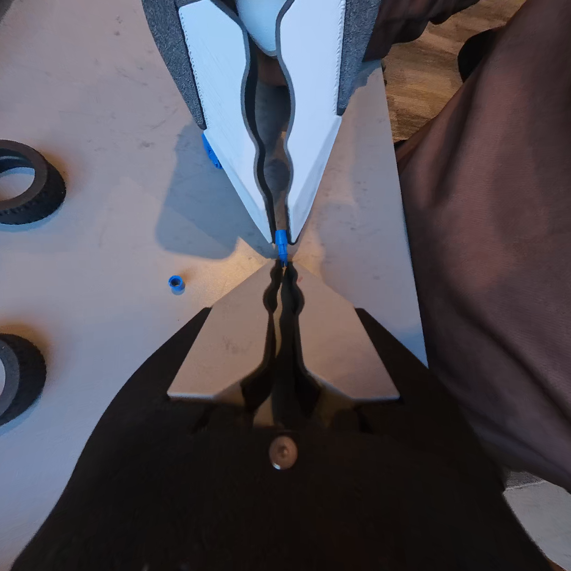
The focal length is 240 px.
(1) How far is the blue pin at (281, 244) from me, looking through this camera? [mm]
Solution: About 138 millimeters.
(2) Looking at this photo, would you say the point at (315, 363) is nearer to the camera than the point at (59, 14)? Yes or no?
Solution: Yes.
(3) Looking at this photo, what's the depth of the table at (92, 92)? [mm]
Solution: About 156 millimeters.
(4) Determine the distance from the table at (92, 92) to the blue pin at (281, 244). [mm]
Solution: About 161 millimeters.
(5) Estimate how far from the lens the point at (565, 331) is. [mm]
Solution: About 117 millimeters.
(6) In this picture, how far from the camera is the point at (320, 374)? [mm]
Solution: About 70 millimeters.
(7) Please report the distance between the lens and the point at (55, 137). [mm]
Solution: About 145 millimeters.
